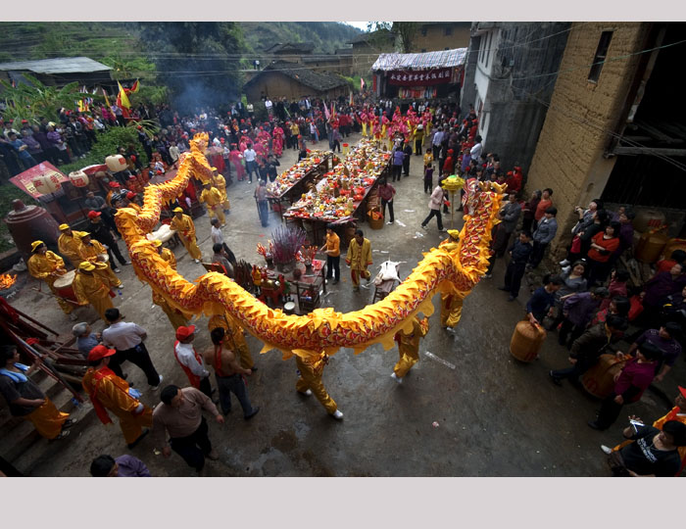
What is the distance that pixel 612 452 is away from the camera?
4.15m

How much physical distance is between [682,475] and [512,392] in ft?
6.67

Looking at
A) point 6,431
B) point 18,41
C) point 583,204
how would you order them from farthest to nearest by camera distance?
point 18,41
point 583,204
point 6,431

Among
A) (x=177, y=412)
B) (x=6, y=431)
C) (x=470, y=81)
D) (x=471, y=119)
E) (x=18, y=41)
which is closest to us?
(x=177, y=412)

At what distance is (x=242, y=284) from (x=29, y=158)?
438 inches

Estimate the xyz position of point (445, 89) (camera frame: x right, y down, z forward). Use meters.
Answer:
(7.69, -13.14, 24.44)

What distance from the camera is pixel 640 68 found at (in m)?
5.70

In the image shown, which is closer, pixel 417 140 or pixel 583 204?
pixel 583 204

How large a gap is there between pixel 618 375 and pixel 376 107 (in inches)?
900

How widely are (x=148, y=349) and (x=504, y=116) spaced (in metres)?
12.3

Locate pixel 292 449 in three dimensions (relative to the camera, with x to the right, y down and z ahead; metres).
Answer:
(-0.71, 2.60, 4.57)

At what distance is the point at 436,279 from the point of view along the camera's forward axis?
478 centimetres

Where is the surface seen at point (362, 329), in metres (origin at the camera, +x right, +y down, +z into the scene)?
(0.23, 0.80, 3.98)

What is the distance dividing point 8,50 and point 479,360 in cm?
4510

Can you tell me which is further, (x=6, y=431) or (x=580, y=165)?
(x=580, y=165)

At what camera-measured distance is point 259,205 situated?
33.9 ft

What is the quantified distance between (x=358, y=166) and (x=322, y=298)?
6.61 meters

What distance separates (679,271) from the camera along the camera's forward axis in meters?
4.94

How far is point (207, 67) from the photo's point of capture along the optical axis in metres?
23.1

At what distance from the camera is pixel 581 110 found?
730 cm

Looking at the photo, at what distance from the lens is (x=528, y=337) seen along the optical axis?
525 cm

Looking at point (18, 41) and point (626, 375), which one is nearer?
point (626, 375)

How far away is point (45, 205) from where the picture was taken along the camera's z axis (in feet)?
31.9
